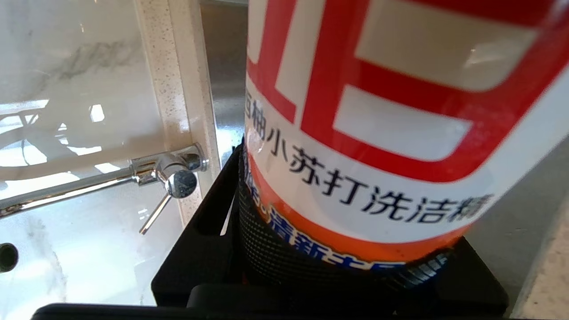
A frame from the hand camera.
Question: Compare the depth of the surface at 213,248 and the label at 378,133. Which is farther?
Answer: surface at 213,248

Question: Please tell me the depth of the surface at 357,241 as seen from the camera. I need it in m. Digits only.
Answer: 0.061

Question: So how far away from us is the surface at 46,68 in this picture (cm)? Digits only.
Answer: 39.5

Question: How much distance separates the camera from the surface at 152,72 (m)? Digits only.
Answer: 0.464

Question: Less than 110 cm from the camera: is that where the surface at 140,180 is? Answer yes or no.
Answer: Yes.

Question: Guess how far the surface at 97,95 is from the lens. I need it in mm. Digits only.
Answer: 436

